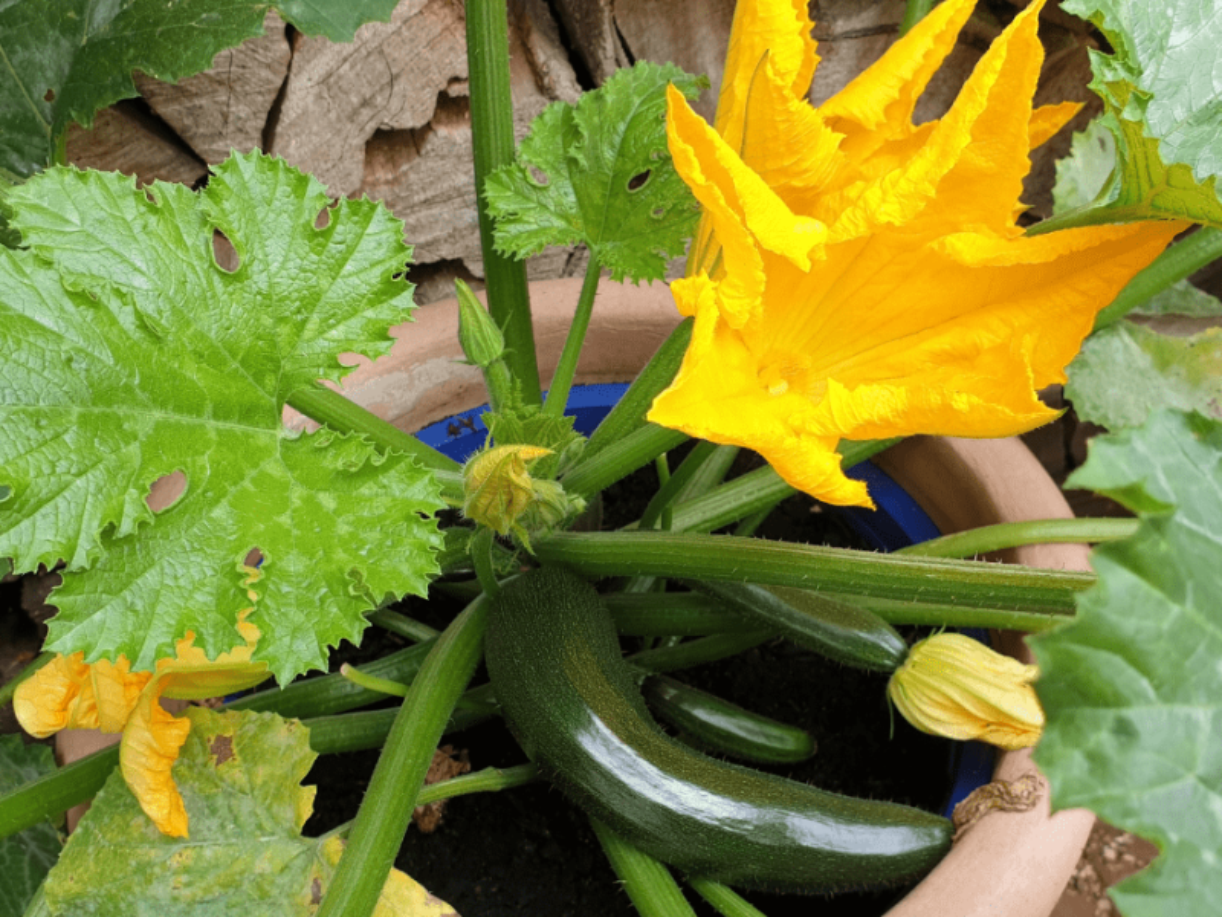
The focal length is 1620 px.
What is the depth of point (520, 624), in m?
0.643
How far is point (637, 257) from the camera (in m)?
0.662
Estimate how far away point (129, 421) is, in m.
0.547
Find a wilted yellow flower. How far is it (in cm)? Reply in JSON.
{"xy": [138, 711], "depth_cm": 59.3}
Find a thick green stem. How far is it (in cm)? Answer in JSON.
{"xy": [814, 569], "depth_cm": 58.3}
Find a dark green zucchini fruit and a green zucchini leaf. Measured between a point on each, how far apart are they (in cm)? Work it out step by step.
Dark green zucchini fruit: pixel (668, 774), depth ≈ 62.2 cm
Green zucchini leaf: pixel (601, 178), depth ≈ 66.6 cm
Difference in the image plane ≈ 23.8 cm
Depth difference = 66.6 − 62.2 = 4.4 cm
Distance = √(difference in the image plane² + depth difference²) = √(23.8² + 4.4²) = 24.2 cm
